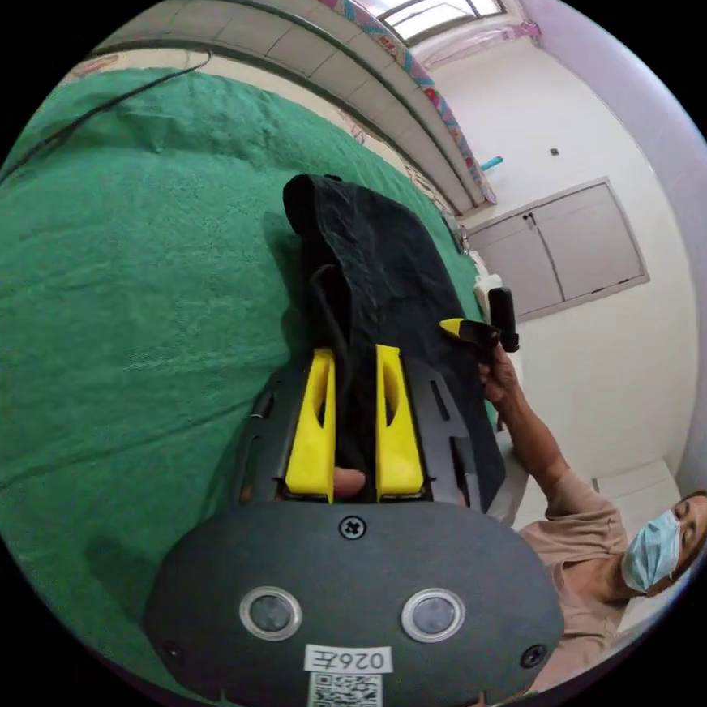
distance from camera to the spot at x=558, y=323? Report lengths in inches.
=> 71.1 in
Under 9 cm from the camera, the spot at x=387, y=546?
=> yes
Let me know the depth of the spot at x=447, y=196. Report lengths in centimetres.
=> 181.9 cm
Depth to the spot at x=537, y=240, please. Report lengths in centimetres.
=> 177.2 cm
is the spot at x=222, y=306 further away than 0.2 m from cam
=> no
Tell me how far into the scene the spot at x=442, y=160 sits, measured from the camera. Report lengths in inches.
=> 50.1 in
